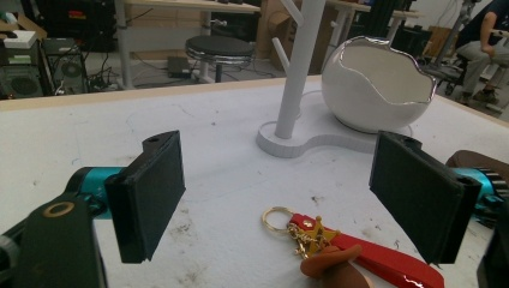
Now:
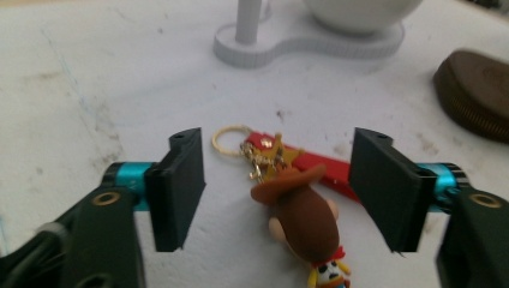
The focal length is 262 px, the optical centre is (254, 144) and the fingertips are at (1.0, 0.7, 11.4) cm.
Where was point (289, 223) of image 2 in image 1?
out of view
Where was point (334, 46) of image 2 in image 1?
[354, 142]
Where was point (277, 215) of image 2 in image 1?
[325, 287]
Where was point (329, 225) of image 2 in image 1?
out of view
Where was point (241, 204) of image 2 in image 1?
[290, 276]
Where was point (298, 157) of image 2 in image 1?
[336, 238]
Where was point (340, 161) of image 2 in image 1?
[372, 243]
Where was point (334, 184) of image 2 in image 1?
[368, 263]
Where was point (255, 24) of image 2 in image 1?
[292, 121]
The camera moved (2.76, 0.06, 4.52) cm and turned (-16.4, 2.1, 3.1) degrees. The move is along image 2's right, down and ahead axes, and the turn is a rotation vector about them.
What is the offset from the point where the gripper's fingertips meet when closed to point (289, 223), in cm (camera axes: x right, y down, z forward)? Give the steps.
In image 1: out of view, so can't triangulate
Depth ≈ 12.1 cm
Right of the camera = (x - centre x) · depth / focal length = (289 - 254) · 12.1 / 262 = 1.6 cm
Down from the camera = (y - centre y) · depth / focal length = (223 - 144) · 12.1 / 262 = 3.6 cm
Offset = (right, down, depth) - fingertips = (1.6, 3.6, 12.1) - (1.0, 0.7, 11.4) = (0.6, 2.9, 0.7) cm
Would the fingertips close on that exact spot? no
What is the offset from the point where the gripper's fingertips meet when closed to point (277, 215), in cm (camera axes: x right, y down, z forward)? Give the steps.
In image 1: (325, 287)
Lens distortion: small
Without the rotation = (325, 287) rotated by (16.4, -2.1, -3.1) degrees = (313, 197)
Disparity in x = 313 - 277 = 36 px
Pixels from centre = 313 - 254 = 59 px
Depth = (focal length · move right - pixels from centre · move ahead) / disparity = (262 · 2.76 - 59 · 4.52) / 36 = (723.12 - 266.68) / 36 = 456.44 / 36 = 12.7 cm
Right of the camera = (x - centre x) · depth / focal length = (277 - 254) · 12.7 / 262 = 1.1 cm
Down from the camera = (y - centre y) · depth / focal length = (215 - 144) · 12.7 / 262 = 3.4 cm
Offset = (right, down, depth) - fingertips = (1.1, 3.4, 12.7) - (1.0, 0.7, 11.4) = (0.1, 2.7, 1.3) cm
Would the fingertips close on that exact spot? no
